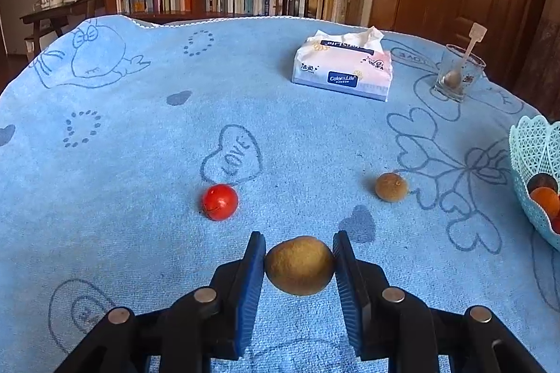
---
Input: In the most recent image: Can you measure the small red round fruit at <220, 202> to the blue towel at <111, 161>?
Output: 13.2 cm
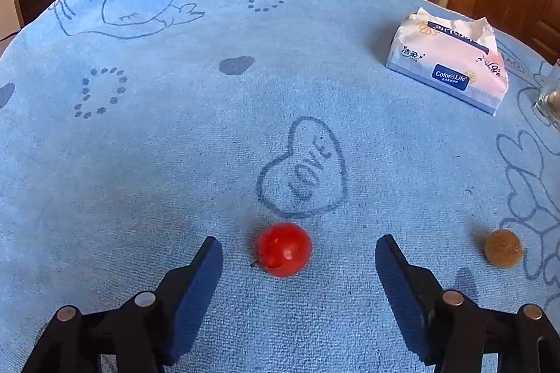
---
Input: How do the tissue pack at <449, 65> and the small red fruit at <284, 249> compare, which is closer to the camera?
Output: the small red fruit
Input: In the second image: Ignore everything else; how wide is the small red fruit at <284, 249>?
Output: 2.7 cm
